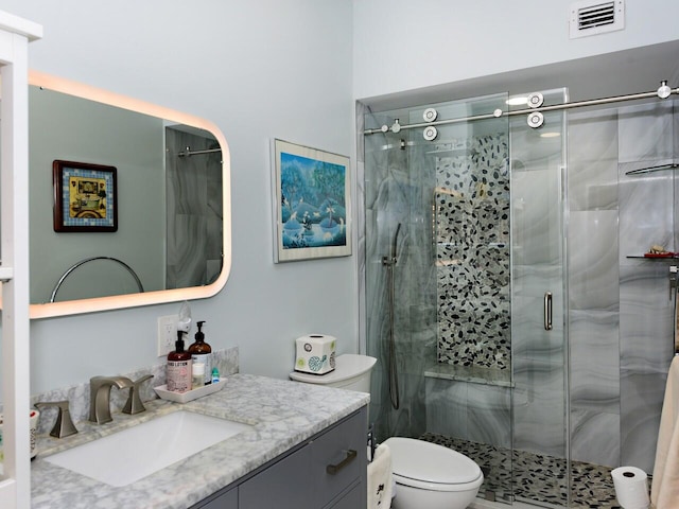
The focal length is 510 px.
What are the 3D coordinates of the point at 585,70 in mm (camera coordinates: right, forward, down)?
(1187, 2457, -890)

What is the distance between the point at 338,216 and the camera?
2.68 meters

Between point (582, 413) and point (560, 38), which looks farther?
point (582, 413)

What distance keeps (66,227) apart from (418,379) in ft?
6.91

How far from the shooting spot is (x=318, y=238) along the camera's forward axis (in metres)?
2.53

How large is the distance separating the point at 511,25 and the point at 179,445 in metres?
2.33

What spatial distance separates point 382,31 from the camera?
9.21 feet

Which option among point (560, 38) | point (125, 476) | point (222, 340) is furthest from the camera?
point (560, 38)

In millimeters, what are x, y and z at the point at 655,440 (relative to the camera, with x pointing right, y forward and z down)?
(1907, 3072, 1125)

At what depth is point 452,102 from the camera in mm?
2648

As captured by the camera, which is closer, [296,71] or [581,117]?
[296,71]

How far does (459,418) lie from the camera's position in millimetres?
2828

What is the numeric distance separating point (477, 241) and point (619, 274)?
110 cm

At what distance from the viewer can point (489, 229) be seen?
8.68 ft

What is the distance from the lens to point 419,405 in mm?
2936

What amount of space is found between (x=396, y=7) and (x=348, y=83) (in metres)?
0.47

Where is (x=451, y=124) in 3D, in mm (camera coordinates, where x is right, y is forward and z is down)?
(586, 2662, -680)

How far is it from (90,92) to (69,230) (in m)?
0.42

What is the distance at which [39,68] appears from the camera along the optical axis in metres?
1.36

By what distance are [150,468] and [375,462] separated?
97 cm

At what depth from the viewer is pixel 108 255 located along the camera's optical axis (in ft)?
5.09

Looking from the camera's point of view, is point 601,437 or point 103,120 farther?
point 601,437

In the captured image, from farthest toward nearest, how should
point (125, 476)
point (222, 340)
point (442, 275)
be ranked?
1. point (442, 275)
2. point (222, 340)
3. point (125, 476)
